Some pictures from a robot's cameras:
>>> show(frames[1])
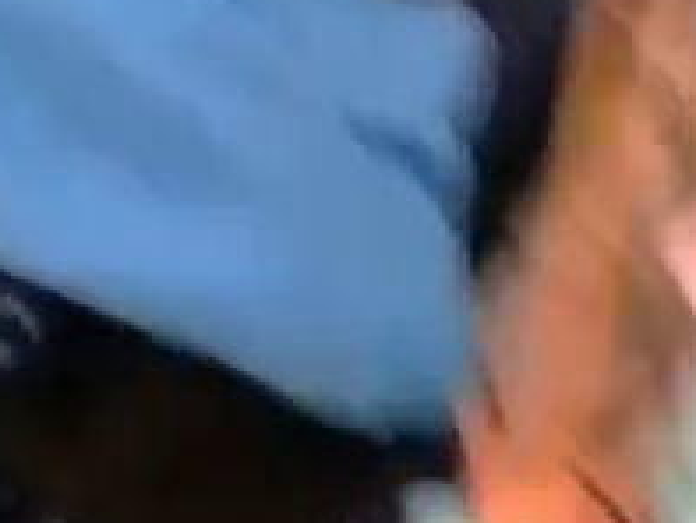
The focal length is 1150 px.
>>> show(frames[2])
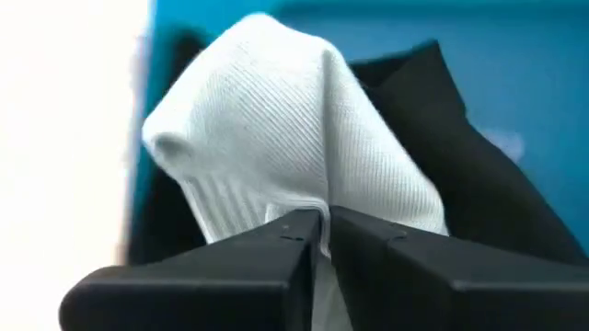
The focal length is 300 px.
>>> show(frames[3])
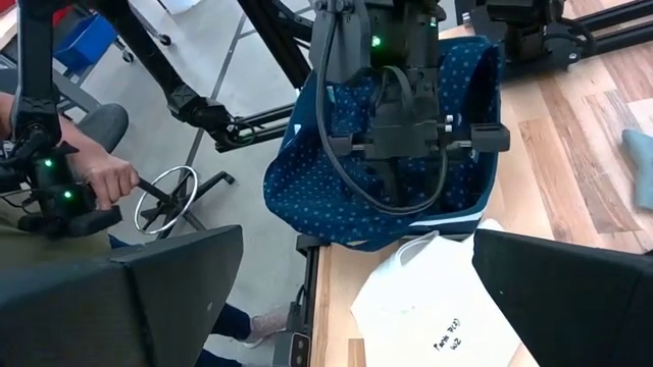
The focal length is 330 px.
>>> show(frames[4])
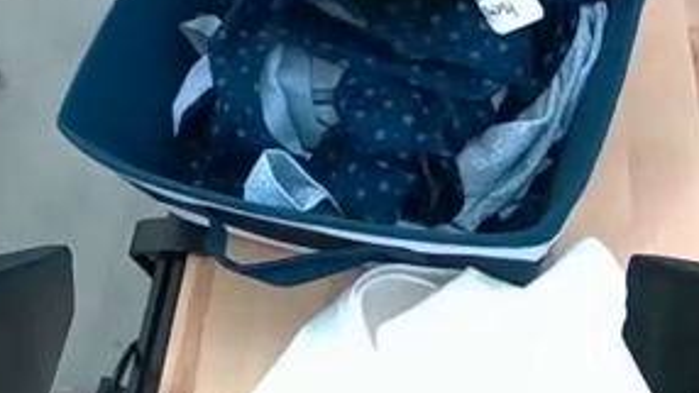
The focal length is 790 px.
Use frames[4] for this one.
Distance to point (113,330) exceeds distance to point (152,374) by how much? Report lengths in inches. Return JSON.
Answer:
{"answer_in": 39.9}
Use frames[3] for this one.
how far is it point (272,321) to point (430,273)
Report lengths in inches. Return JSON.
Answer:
{"answer_in": 44.3}
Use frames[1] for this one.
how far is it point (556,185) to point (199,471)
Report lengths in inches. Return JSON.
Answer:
{"answer_in": 3.8}
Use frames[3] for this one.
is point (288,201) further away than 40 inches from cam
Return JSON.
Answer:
{"answer": false}
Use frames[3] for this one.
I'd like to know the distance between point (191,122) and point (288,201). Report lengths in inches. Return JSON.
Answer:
{"answer_in": 14.2}
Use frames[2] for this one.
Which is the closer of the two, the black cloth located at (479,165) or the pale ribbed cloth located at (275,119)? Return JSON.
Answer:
{"answer": "pale ribbed cloth"}
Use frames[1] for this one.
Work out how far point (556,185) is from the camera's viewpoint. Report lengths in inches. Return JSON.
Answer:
{"answer_in": 9.7}
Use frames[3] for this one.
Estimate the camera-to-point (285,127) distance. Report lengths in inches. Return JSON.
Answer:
{"answer_in": 28.3}
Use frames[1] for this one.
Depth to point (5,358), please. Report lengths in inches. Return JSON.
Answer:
{"answer_in": 7.9}
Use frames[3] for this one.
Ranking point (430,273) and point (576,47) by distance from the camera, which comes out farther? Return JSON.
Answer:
{"answer": "point (576,47)"}
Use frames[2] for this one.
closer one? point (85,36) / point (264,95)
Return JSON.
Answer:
{"answer": "point (264,95)"}
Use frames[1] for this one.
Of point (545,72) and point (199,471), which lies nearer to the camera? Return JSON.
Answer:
{"answer": "point (199,471)"}
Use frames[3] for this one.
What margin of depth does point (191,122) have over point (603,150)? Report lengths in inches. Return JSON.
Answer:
{"answer_in": 10.1}
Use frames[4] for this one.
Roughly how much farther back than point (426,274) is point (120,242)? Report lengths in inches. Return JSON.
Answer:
{"answer_in": 46.6}
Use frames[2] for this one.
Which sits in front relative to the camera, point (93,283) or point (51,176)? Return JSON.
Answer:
{"answer": "point (93,283)"}
